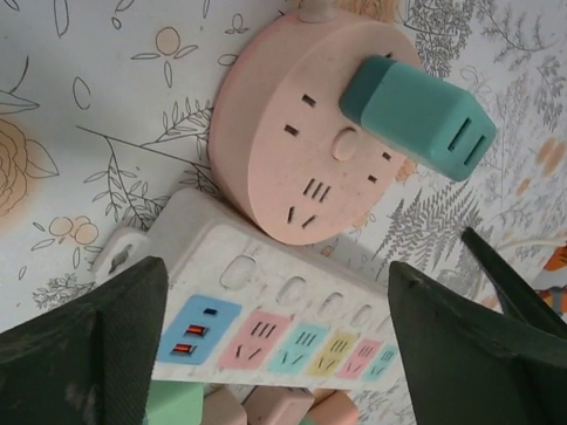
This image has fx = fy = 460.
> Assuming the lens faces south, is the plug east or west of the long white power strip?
west
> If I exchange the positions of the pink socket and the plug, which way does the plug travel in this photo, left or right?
left
